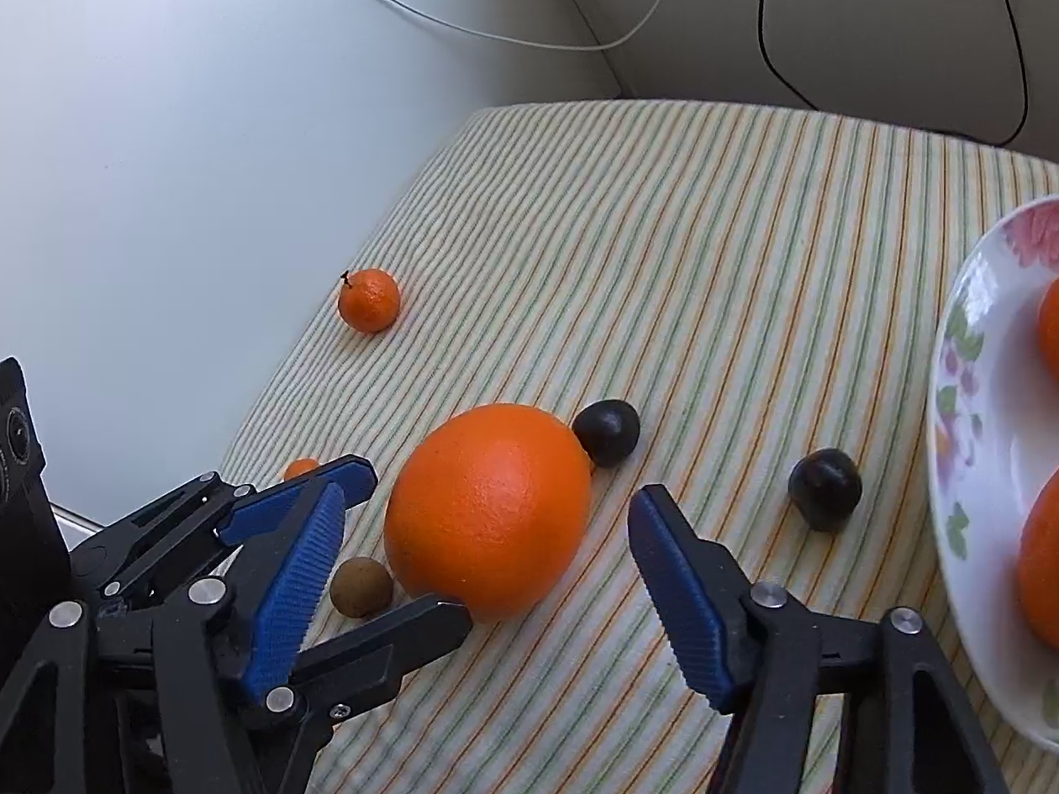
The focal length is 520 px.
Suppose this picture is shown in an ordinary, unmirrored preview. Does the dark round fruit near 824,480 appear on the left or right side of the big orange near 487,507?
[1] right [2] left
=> 1
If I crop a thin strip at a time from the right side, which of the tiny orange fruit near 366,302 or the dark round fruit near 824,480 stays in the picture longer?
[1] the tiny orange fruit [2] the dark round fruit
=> 1
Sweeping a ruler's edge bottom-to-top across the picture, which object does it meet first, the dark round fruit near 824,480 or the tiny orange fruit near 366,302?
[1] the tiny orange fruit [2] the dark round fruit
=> 2
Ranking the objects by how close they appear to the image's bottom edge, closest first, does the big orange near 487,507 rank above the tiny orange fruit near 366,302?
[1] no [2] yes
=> 2
